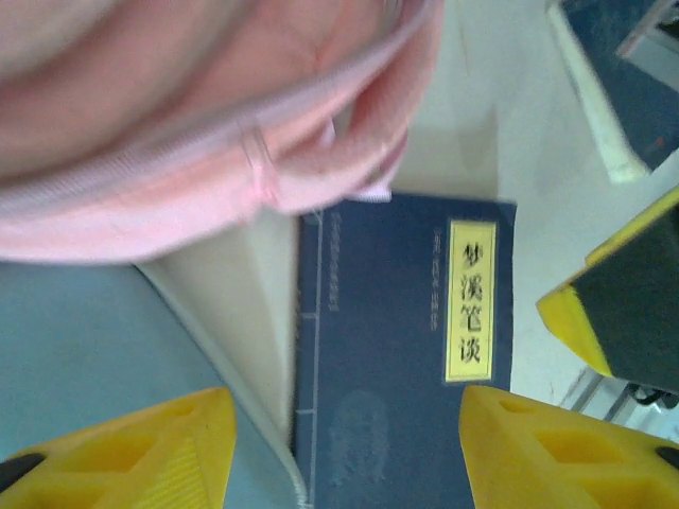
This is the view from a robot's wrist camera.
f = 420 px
Operator: Of the two, the surface at 614,450 and the surface at 21,163, which is closest to the camera? Use a full sentence.
Robot: Of the surface at 614,450 and the surface at 21,163, the shallower in depth is the surface at 614,450.
Operator: What's the distance to the surface at 463,485 from the camera position? Use a full sentence.
Robot: In this image, the depth of the surface at 463,485 is roughly 9.7 inches.
Operator: The surface at 508,203 from the surface at 479,65, distance? Use a full sentence.
Robot: The direct distance between the surface at 508,203 and the surface at 479,65 works out to 3.5 inches.
Operator: The surface at 302,315 closer than 4.3 inches to the lens?
Robot: no
Operator: What depth does the camera see the surface at 479,65 at? Use a full sentence.
Robot: The surface at 479,65 lies at roughly 10.2 inches from the camera.
Operator: what is distance of the surface at 181,371 to the camera
Use a full sentence.
Robot: The surface at 181,371 lies at roughly 6.6 inches from the camera.
Operator: Estimate how far from the lens the surface at 508,203 is. Use a full sentence.
Robot: In this image, the depth of the surface at 508,203 is roughly 9.8 inches.
